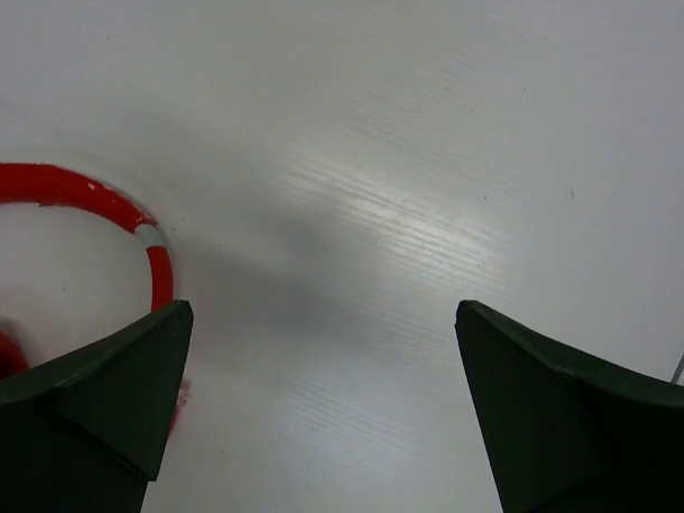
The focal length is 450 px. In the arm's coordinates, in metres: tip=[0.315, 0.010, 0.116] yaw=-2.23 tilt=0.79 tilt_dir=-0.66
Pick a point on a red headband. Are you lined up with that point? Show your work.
Red headband: pixel (69, 191)
Going straight down, the gripper lands at: (323, 268)
Error right in the picture ≈ -0.155 m
Error up in the picture ≈ 0.048 m
Picture right, in the arm's axes = (cos(yaw), sin(yaw)) = (cos(-2.23), sin(-2.23)) = (-0.612, -0.790)
Picture up, in the arm's axes = (-sin(yaw), cos(yaw)) = (0.790, -0.612)
Move = error right · picture right + error up · picture up = -0.155 · (-0.612, -0.790) + 0.048 · (0.790, -0.612) = (0.133, 0.093) m
New position = tip + move = (0.315, 0.010) + (0.133, 0.093) = (0.448, 0.103) m
Length of the move = √(0.133² + 0.093²) = 0.162 m
Lined up (within 0.02 m)? 0.162 ≥ 0.02, so no
